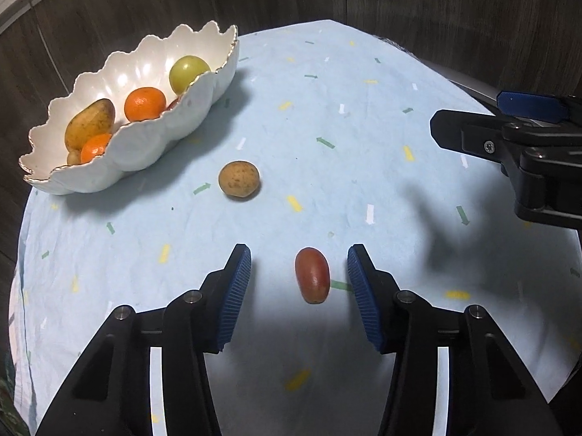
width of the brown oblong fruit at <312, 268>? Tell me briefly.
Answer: 0.7 inches
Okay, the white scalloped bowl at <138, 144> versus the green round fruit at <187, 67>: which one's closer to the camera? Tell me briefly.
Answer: That's the white scalloped bowl.
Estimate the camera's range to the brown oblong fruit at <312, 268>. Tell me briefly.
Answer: Its depth is about 4.8 inches.
